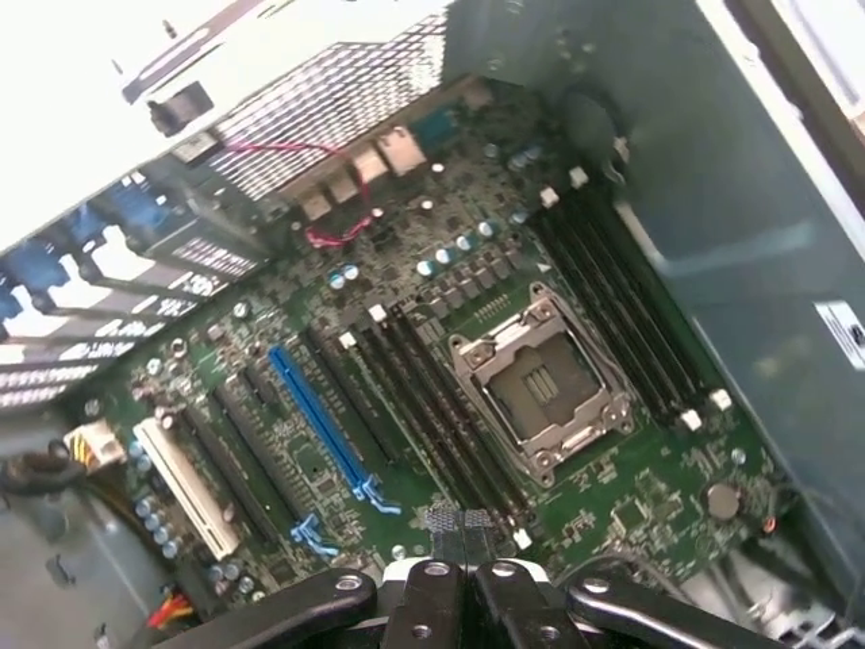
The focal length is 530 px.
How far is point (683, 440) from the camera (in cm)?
31.2
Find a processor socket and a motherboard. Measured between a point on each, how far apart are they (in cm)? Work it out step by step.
Processor socket: pixel (538, 372), depth ≈ 30.9 cm
Motherboard: pixel (488, 354), depth ≈ 30.5 cm
Difference in the image plane ≈ 3.1 cm
Depth difference = 30.9 - 30.5 = 0.4 cm
Straight-line distance = sqrt(difference in the image plane^2 + depth difference^2) = sqrt(3.1^2 + 0.4^2) = 3.1 cm
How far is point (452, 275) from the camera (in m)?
0.309
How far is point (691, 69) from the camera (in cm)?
19.0
